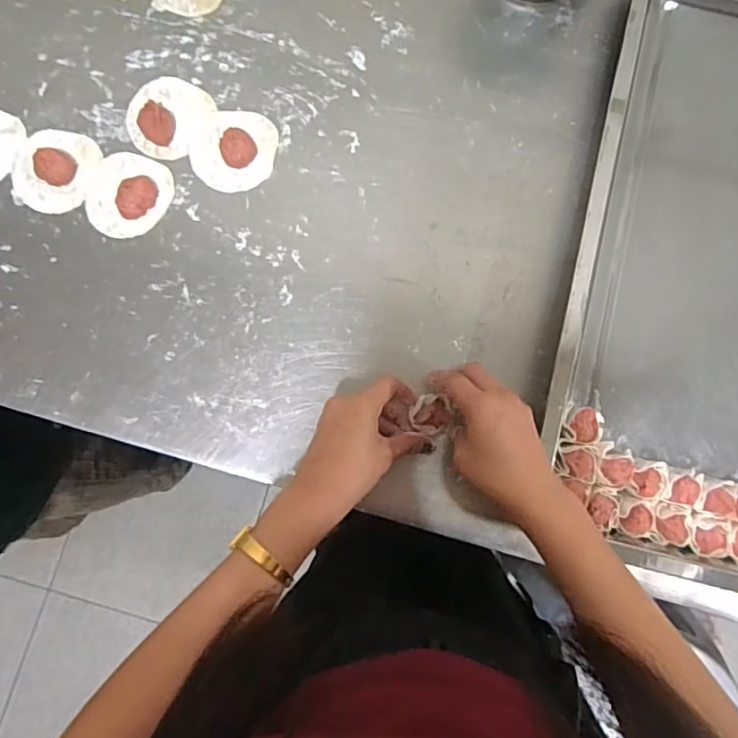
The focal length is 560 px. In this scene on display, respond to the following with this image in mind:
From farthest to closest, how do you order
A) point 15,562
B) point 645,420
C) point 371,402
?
point 15,562
point 645,420
point 371,402

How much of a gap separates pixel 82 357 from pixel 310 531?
0.903ft

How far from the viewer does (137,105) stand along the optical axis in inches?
21.33

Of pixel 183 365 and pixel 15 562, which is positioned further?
pixel 15 562

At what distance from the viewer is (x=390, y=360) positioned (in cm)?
51.1

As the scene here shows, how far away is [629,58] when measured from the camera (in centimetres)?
48.4

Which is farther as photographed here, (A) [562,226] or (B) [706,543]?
(A) [562,226]

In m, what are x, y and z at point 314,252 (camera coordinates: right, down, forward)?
(-0.050, -0.110, 0.522)

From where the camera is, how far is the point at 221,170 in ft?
1.747

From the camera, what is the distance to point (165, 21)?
1.811 ft

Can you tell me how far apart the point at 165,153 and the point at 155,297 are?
0.462ft

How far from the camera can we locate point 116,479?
970 millimetres

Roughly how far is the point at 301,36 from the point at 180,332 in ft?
1.045

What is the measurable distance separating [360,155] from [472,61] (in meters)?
0.151

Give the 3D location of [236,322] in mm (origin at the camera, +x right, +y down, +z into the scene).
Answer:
(-121, -44, 519)

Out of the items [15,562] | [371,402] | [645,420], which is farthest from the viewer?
[15,562]

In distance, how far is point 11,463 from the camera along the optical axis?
2.320 ft

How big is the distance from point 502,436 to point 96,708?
293 mm

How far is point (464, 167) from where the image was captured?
20.69 inches

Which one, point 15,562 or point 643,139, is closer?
point 643,139

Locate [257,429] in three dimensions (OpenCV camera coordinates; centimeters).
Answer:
(-9.9, 5.3, 50.8)

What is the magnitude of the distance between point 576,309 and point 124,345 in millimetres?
400

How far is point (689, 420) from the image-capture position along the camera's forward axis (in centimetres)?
50.3
